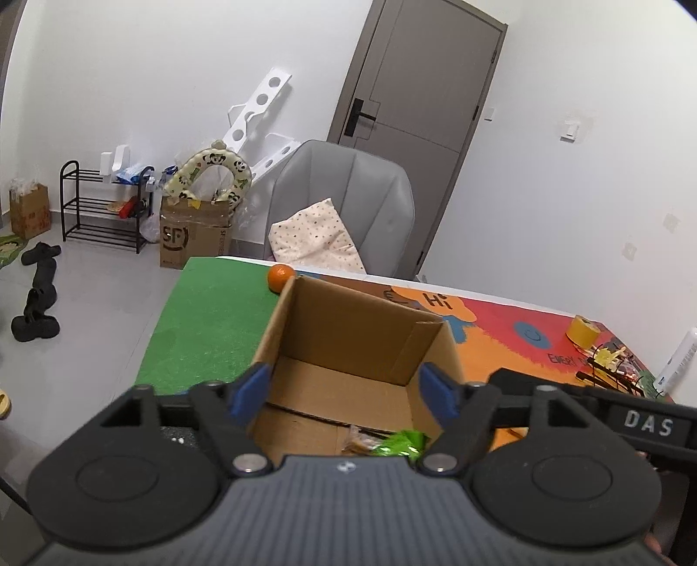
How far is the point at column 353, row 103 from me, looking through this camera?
166.6 centimeters
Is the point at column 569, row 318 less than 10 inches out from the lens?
no
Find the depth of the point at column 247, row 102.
149.2 centimeters
